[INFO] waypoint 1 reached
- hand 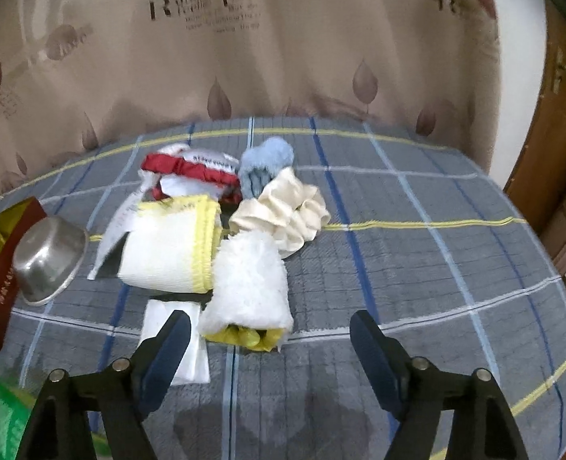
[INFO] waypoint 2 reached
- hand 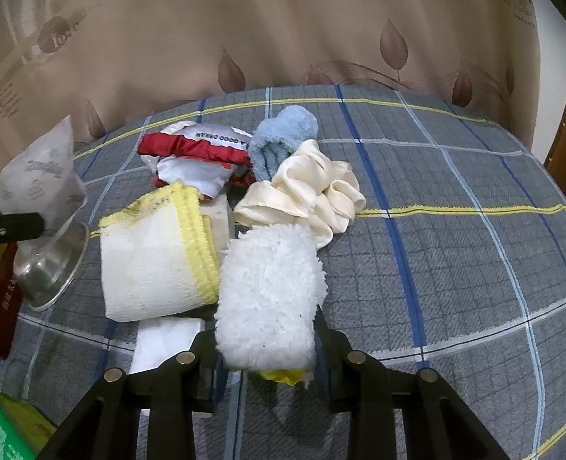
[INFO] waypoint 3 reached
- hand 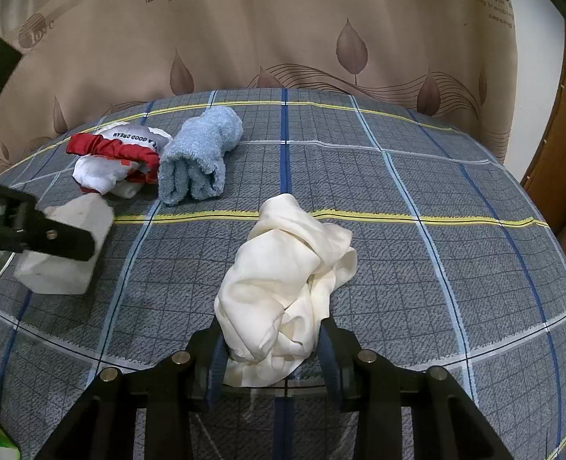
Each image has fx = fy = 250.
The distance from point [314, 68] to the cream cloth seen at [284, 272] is fourteen inches.
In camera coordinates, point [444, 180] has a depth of eight inches.
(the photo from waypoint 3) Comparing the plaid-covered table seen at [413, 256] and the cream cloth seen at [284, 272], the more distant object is the plaid-covered table.
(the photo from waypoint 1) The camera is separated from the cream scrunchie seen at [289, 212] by seven inches.
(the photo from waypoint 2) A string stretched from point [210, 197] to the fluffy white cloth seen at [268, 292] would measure four inches.
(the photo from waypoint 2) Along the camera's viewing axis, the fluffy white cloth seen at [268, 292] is four inches out.
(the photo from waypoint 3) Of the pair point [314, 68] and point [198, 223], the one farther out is point [314, 68].
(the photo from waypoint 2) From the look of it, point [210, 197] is seven inches from the camera.
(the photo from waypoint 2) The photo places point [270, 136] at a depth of seven inches.
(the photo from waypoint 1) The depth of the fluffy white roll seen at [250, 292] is five inches.
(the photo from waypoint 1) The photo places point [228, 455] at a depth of four inches.
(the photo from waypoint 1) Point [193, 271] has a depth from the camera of six inches.
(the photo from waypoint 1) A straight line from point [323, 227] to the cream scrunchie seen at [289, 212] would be three inches long.
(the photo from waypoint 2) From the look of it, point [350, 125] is eleven inches from the camera.
